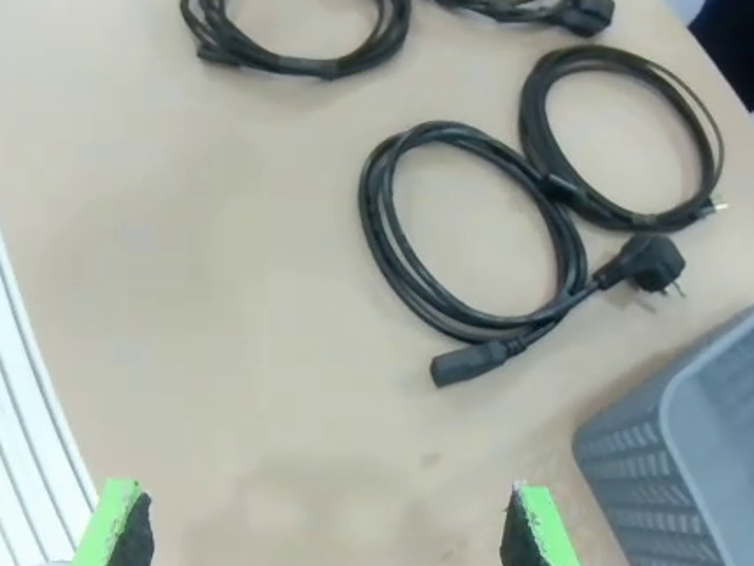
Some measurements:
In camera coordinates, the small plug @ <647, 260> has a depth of 0.400m.
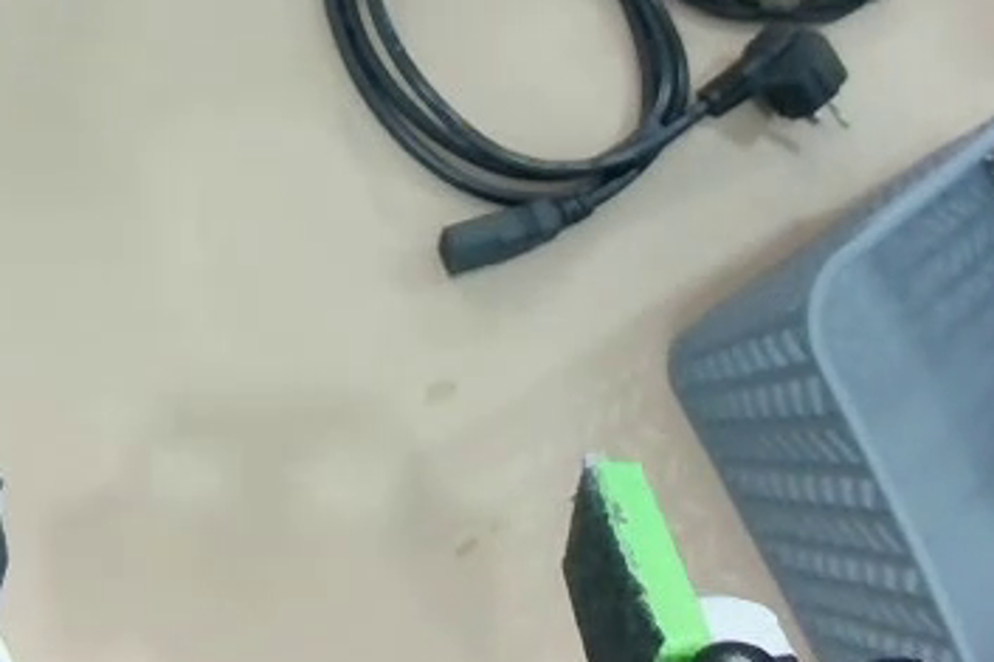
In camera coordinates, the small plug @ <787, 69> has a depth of 0.400m.
